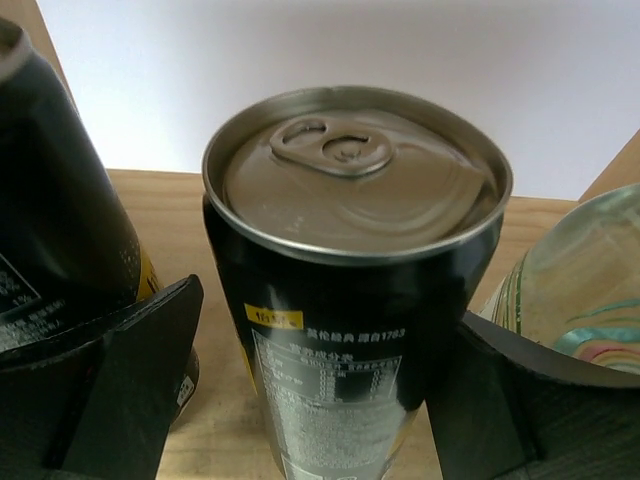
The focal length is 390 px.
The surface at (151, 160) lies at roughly 0.29 metres from the camera.
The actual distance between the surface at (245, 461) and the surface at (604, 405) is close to 0.15 metres.
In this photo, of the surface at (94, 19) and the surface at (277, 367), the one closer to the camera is the surface at (277, 367).
